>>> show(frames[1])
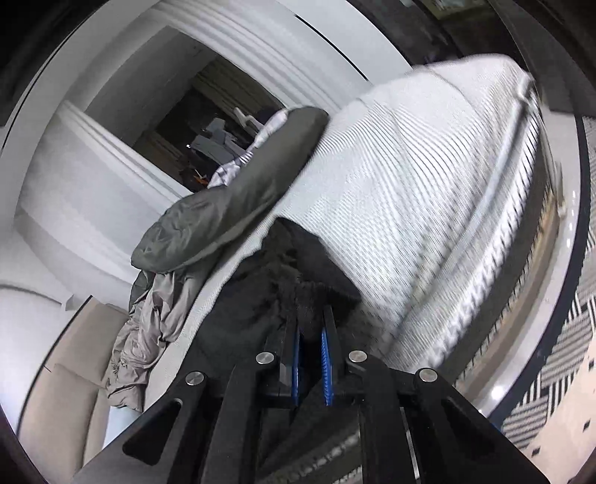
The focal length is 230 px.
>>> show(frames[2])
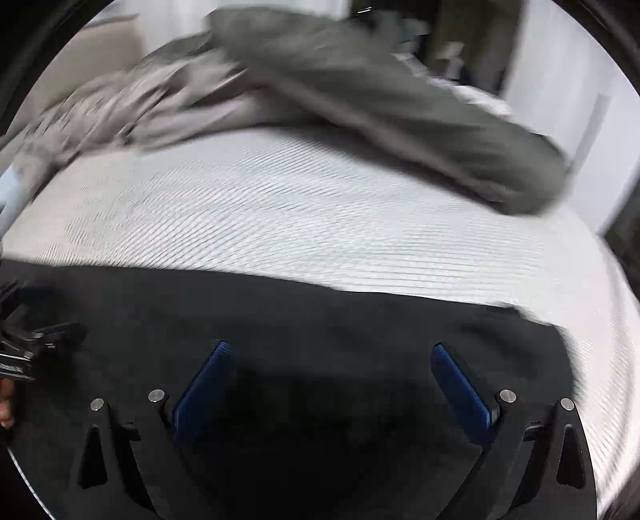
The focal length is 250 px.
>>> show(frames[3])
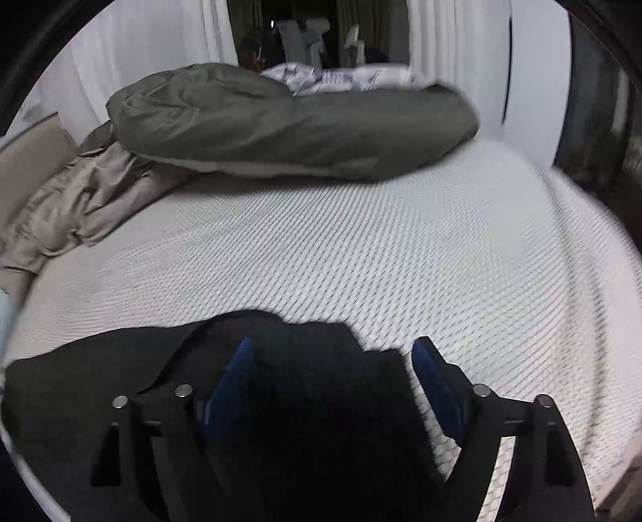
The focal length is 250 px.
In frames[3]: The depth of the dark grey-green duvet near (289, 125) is 29.6 cm.
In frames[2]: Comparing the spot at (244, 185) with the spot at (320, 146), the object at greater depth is the spot at (320, 146).
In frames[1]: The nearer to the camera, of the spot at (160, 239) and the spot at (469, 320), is the spot at (469, 320).
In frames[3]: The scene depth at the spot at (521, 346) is 17.2 cm.
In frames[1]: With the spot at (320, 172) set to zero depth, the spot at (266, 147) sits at 15.2 cm.
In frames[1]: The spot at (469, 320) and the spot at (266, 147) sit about 75.1 cm from each other.
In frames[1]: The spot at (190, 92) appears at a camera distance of 341.2 cm.
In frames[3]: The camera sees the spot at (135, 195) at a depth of 42.9 cm.
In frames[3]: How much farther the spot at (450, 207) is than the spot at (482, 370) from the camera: 16.3 cm.
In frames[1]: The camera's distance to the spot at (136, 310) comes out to 108.5 cm.
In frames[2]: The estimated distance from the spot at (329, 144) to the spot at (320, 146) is 2.1 cm.
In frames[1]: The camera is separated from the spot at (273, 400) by 6.5 cm.
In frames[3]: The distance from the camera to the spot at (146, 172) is 41.4 cm.
